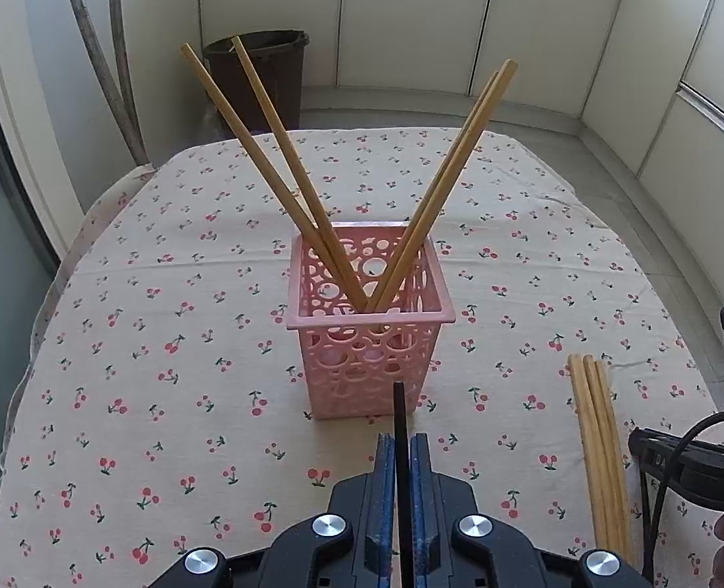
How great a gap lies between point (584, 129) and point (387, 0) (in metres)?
0.77

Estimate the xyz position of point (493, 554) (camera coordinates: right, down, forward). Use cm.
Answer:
(2.4, 4.8, 6.1)

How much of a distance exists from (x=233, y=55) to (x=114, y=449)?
85.3 cm

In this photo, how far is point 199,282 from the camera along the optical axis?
13.25 inches

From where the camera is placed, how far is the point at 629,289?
0.35 meters

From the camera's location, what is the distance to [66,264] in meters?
0.36

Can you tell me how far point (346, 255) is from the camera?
0.23 metres

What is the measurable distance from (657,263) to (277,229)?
2.941ft

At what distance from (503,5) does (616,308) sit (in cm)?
103.7

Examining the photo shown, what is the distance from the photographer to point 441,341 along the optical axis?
30.2 centimetres

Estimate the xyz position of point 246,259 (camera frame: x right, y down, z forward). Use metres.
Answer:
(-0.104, -0.033, 0.356)

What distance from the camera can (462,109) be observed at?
1.19 meters

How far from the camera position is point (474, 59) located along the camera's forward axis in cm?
105.1

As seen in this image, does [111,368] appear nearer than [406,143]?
Yes

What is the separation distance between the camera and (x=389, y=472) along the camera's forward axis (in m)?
0.09

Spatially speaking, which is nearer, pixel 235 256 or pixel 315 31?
pixel 235 256

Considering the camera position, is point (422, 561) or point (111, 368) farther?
point (111, 368)

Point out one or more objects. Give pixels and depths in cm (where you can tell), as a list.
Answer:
- pink basket [369,338]: 19.0 cm
- black chopstick [406,550]
- cherry-print tablecloth [174,377]: 27.3 cm
